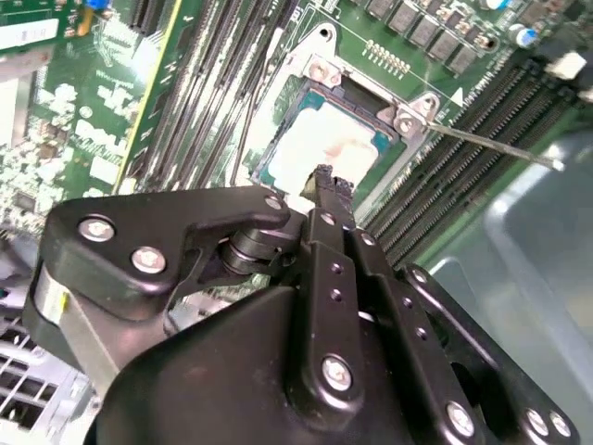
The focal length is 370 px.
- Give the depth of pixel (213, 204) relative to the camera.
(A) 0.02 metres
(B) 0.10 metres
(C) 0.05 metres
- (B) 0.10 metres
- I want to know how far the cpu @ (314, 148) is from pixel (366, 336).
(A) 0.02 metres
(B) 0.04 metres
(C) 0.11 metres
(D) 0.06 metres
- (C) 0.11 metres
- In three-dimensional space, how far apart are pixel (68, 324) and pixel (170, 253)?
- 0.02 metres
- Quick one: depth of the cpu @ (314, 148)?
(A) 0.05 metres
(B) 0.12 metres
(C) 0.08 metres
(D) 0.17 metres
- (D) 0.17 metres
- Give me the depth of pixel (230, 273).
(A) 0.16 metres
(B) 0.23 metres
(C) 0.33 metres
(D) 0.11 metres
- (D) 0.11 metres
